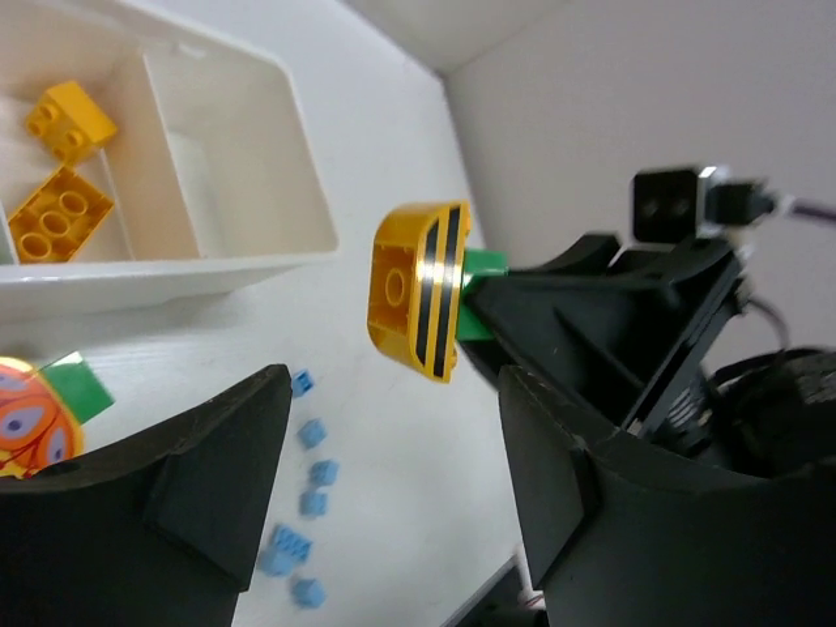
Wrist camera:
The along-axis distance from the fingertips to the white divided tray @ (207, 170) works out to 23.9 centimeters.
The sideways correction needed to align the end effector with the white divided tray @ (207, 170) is 15.0 centimeters left.
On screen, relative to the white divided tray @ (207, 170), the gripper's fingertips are lower.
